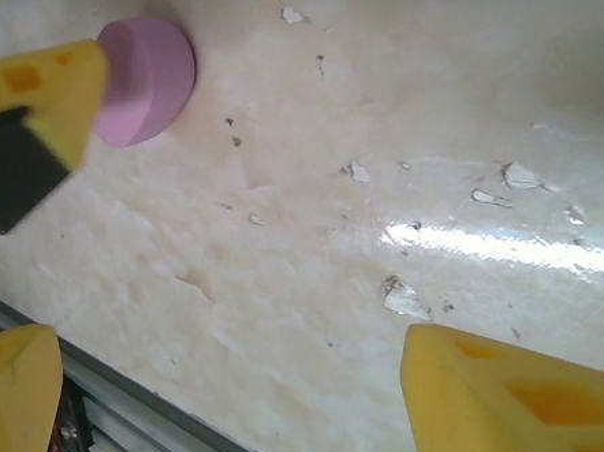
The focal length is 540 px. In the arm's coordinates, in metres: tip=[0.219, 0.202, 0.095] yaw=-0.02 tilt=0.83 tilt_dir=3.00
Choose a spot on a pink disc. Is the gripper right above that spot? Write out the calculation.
Pink disc: pixel (151, 56)
Where the gripper would land: (456, 200)
Gap right in the image ≈ -0.109 m
Gap up in the image ≈ 0.027 m
Image right, in the arm's axes = (cos(yaw), sin(yaw)) = (cos(-0.02), sin(-0.02)) = (1.000, -0.020)
Image up, in the arm's axes = (-sin(yaw), cos(yaw)) = (0.020, 1.000)
Move = gap right * image right + gap up * image up = -0.109 * (1.000, -0.020) + 0.027 * (0.020, 1.000) = (-0.108, 0.029) m
Target = tip + move = (0.219, 0.202) + (-0.108, 0.029) = (0.111, 0.231) m
Length of the move = sqrt((-0.108)^2 + 0.029^2) = 0.112 m
Lined up (within 0.02 m)? 0.112 >= 0.02, so no
